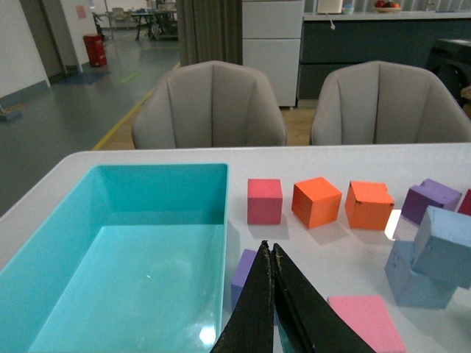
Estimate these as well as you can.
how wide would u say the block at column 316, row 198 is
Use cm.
I'd say 9.1 cm.
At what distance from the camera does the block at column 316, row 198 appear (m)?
Roughly 0.476 m.
